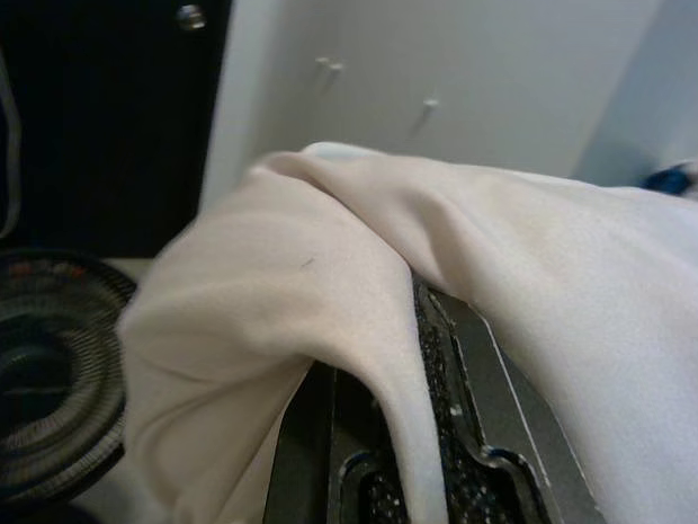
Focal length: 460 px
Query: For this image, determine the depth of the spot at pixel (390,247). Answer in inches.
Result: The depth is 3.6 inches.
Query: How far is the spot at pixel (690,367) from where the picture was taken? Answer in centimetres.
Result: About 7.3 centimetres from the camera.
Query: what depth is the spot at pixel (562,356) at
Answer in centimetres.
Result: 7.1 centimetres, roughly.
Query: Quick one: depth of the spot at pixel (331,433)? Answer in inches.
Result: Depth: 2.4 inches.
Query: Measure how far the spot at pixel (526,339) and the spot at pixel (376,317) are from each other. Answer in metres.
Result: approx 0.027 metres
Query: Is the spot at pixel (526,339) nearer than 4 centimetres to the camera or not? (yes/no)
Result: no
